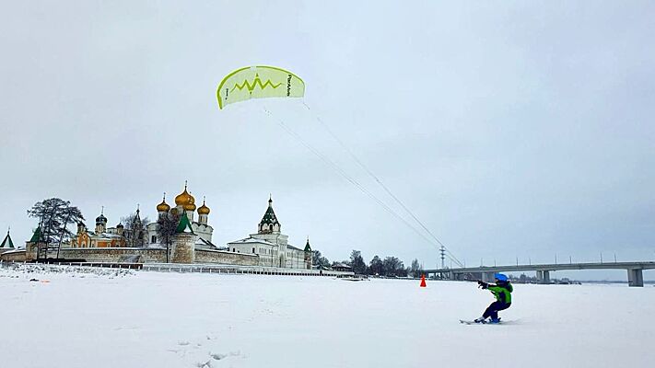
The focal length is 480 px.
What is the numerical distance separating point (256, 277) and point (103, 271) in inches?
509

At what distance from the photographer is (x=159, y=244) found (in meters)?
77.5

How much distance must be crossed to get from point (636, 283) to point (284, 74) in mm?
75544

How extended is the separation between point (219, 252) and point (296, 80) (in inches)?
2213

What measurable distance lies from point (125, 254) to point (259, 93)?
55.5m

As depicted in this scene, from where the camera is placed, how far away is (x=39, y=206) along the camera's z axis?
66.1m

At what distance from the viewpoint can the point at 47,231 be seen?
219 feet

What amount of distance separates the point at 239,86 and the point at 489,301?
38.3 feet

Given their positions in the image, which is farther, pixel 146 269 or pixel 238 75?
pixel 146 269

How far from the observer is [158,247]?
67812 mm

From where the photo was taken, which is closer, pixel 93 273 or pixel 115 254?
pixel 93 273

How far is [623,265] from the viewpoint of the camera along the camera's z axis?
7425 cm

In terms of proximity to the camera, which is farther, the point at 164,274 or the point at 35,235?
the point at 35,235

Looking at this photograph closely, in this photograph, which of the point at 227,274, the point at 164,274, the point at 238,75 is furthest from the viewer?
the point at 227,274

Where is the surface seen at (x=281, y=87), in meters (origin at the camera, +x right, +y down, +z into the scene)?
(-1.75, -3.65, 18.08)

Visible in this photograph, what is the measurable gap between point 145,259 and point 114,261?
419cm

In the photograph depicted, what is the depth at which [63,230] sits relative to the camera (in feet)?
220

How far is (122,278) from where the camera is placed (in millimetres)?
27188

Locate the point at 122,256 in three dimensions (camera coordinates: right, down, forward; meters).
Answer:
(-28.19, 9.92, 65.44)

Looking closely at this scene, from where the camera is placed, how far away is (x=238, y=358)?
18.6 ft

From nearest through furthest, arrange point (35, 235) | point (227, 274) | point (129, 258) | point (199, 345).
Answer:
point (199, 345) → point (227, 274) → point (129, 258) → point (35, 235)

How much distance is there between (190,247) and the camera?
64750mm

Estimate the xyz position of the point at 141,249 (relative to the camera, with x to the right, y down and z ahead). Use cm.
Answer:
(-2575, 912, 6600)
